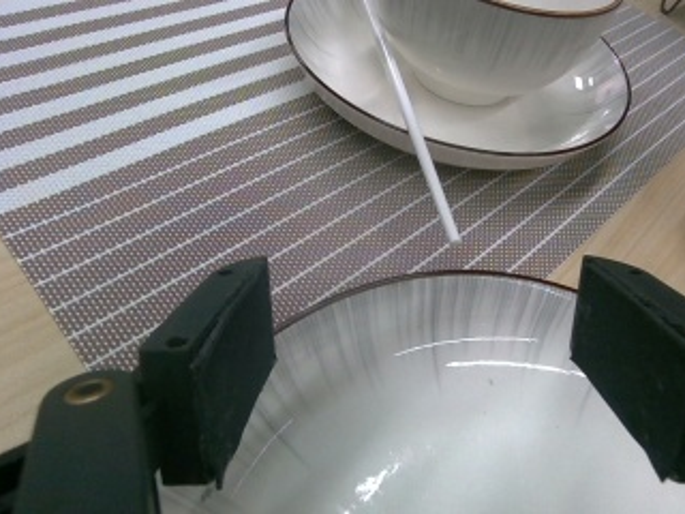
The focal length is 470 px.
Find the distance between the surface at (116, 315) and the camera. 16.4 cm.
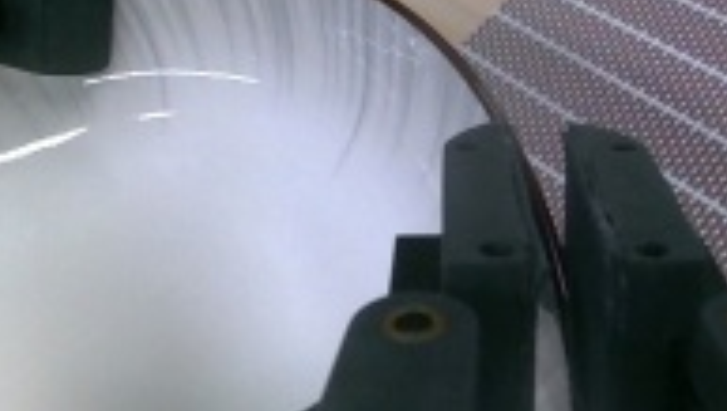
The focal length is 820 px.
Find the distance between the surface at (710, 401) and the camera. 6.6 cm.
